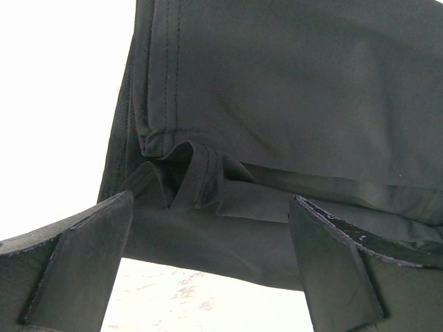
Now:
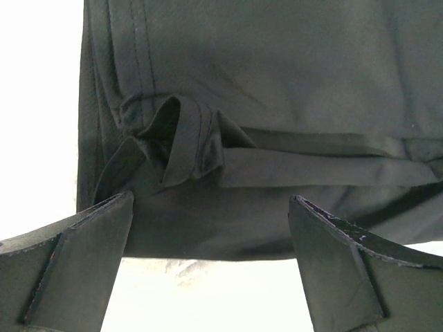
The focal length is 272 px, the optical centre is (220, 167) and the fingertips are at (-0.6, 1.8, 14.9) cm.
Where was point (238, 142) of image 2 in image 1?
[240, 176]
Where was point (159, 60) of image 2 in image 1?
[183, 103]
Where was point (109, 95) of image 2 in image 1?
[138, 125]
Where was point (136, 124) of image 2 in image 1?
[157, 153]
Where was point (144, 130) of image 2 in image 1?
[162, 158]
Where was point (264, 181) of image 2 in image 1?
[258, 214]
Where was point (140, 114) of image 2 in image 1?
[161, 145]
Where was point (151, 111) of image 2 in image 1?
[171, 143]
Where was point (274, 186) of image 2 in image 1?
[266, 220]
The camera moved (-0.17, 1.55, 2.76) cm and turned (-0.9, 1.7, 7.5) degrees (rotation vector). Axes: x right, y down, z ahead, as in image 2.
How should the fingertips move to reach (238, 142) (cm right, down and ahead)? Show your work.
Same point in image 1: (240, 176)
Lens distortion: small
Without the rotation = (240, 176) rotated by (0.9, -1.7, -7.5) degrees = (233, 170)
Parallax in y = 170 - 142 = 28 px
Pixels from centre = 170 - 167 = 3 px
Depth = (focal length * move down - pixels from centre * move ahead) / parallax = (272 * 1.55 - 3 * 2.76) / 28 = (421.6 - 8.28) / 28 = 413.32 / 28 = 14.8 cm
Right of the camera = (x - centre x) * depth / focal length = (238 - 220) * 14.8 / 272 = 1.0 cm
Down from the camera = (y - centre y) * depth / focal length = (142 - 167) * 14.8 / 272 = -1.4 cm
Offset = (right, down, depth) - fingertips = (1.0, -1.4, 14.8) - (-0.6, 1.8, 14.9) = (1.6, -3.2, -0.1) cm
Is that point where the fingertips would close? no
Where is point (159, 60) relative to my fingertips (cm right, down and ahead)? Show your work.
Same point in image 1: (183, 103)
Lens distortion: small
Without the rotation = (183, 103) rotated by (0.9, -1.7, -7.5) degrees = (166, 104)
Parallax in y = 104 - 60 = 44 px
Pixels from centre = 104 - 167 = -63 px
Depth = (focal length * move down - pixels from centre * move ahead) / parallax = (272 * 1.55 - (-63) * 2.76) / 44 = (421.6 - (-173.88)) / 44 = 595.48 / 44 = 13.5 cm
Right of the camera = (x - centre x) * depth / focal length = (159 - 220) * 13.5 / 272 = -3.0 cm
Down from the camera = (y - centre y) * depth / focal length = (60 - 167) * 13.5 / 272 = -5.3 cm
Offset = (right, down, depth) - fingertips = (-3.0, -5.3, 13.5) - (-0.6, 1.8, 14.9) = (-2.4, -7.1, -1.4) cm
Is that point where the fingertips would close? no
